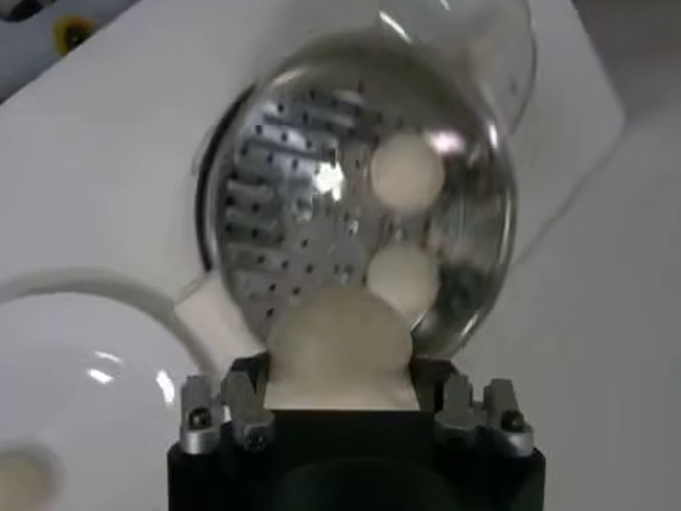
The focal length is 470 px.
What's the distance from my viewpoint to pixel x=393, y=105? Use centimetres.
Roughly 48.0 cm from the viewpoint.

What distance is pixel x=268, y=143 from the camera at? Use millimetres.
422 mm, roughly.

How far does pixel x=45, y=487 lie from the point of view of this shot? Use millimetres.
Pixel x=45, y=487 sits about 488 mm away.

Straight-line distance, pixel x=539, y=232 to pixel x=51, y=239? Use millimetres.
About 694 mm apart.

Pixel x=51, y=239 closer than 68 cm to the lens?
Yes

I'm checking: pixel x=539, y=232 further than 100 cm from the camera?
No

